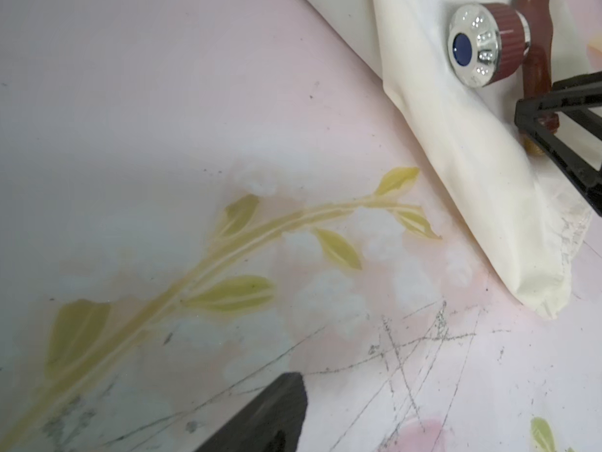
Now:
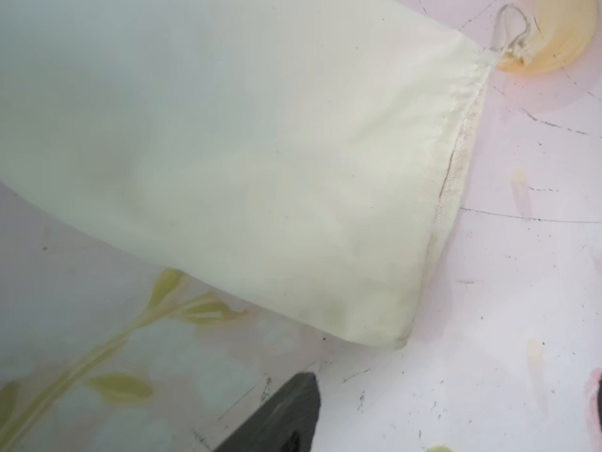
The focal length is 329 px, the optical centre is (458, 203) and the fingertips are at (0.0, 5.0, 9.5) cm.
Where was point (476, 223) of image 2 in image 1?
[589, 256]
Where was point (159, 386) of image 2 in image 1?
[367, 265]
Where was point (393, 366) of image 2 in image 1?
[525, 337]
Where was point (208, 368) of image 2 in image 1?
[405, 269]
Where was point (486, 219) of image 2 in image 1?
[594, 257]
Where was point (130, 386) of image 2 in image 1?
[345, 252]
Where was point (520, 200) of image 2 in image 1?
out of view
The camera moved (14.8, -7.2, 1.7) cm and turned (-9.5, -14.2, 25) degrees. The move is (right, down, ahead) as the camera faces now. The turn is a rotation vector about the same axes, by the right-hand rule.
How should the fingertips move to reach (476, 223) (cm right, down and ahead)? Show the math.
In image 1: (589, 256)
Lens distortion: small
With the camera's turn undone = (589, 256) rotated by (9.5, 14.2, -25) degrees = (694, 118)
Shift in x = 694 - 476 = 218 px
Pixels from centre = 694 - 458 = 236 px
Depth = (focal length * move right - pixels from centre * move ahead) / shift = (329 * 14.8 - 236 * 1.7) / 218 = (4869.2 - 401.2) / 218 = 4468 / 218 = 20.5 cm
Right of the camera = (x - centre x) * depth / focal length = (476 - 458) * 20.5 / 329 = 1.1 cm
Down from the camera = (y - centre y) * depth / focal length = (223 - 203) * 20.5 / 329 = 1.2 cm
From the fingertips = (right, down, depth) - fingertips = (1.1, 1.2, 20.5) - (0.0, 5.0, 9.5) = (1.1, -3.8, 11.0) cm
Is that point where the fingertips would close? no
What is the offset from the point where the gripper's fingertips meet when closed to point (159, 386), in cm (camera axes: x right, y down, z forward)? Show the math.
In image 1: (367, 265)
Lens distortion: small
With the camera's turn undone = (367, 265) rotated by (9.5, 14.2, -25) degrees = (471, 224)
Shift in x = 471 - 159 = 312 px
Pixels from centre = 471 - 458 = 13 px
Depth = (focal length * move right - pixels from centre * move ahead) / shift = (329 * 14.8 - 13 * 1.7) / 312 = (4869.2 - 22.1) / 312 = 4847.1 / 312 = 15.5 cm
Right of the camera: about -14.1 cm
Down from the camera: about 8.1 cm
From the fingertips = (right, down, depth) - fingertips = (-14.1, 8.1, 15.5) - (0.0, 5.0, 9.5) = (-14.1, 3.1, 6.0) cm
Is that point where the fingertips would close? no
